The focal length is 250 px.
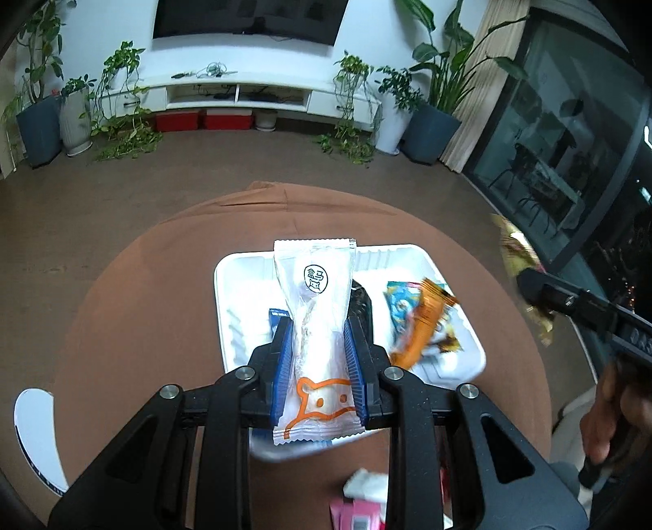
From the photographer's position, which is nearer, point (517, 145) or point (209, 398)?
point (209, 398)

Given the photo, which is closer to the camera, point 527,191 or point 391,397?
point 391,397

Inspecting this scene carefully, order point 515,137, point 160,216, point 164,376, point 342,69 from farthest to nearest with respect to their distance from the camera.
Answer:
point 515,137 > point 342,69 > point 160,216 > point 164,376

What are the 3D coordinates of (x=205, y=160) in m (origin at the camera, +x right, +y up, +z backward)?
(-0.674, 0.624, -1.310)

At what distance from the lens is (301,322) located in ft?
0.42

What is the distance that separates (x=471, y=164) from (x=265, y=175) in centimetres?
219.5

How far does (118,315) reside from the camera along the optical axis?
0.721ft

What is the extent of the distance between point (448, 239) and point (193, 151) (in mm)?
1541

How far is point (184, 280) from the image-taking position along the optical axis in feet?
0.91

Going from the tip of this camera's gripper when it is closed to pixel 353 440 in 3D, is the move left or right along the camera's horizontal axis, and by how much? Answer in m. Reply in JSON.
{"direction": "right", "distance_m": 0.036}

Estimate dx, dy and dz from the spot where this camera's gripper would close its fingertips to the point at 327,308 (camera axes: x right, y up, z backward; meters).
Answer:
(0.005, 0.011, -0.001)

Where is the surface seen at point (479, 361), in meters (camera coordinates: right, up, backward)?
(0.211, -0.128, -0.261)

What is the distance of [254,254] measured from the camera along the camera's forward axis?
284mm

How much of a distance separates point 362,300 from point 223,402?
8.72 inches

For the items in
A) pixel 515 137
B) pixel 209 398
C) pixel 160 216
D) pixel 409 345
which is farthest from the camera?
pixel 515 137

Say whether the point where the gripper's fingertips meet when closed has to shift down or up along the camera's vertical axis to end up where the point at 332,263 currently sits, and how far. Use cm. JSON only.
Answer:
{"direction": "up", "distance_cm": 3.5}

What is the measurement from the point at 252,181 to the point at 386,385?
1334 mm

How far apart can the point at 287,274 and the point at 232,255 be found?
0.15 metres

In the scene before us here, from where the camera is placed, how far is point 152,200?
1.02 m

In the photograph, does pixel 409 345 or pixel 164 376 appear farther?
pixel 409 345

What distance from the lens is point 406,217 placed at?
47.8 cm

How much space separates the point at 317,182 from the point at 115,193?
116.3cm

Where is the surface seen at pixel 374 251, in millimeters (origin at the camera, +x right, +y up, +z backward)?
(80, 18, -350)

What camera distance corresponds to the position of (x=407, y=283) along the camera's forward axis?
0.33m

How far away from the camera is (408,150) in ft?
6.45

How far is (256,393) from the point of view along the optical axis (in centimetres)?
7.3

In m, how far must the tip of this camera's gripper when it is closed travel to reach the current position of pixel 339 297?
0.02
